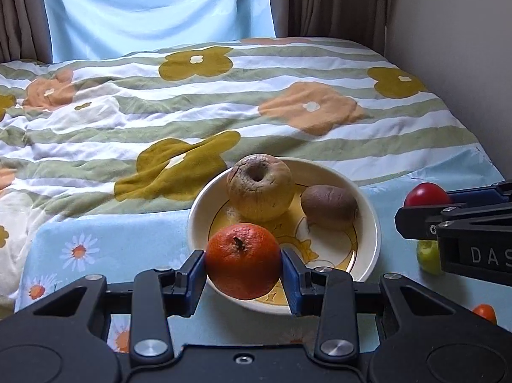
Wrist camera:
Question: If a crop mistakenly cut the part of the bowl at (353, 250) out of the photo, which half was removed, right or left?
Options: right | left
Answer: right

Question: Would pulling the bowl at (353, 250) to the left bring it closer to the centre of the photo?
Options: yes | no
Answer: yes

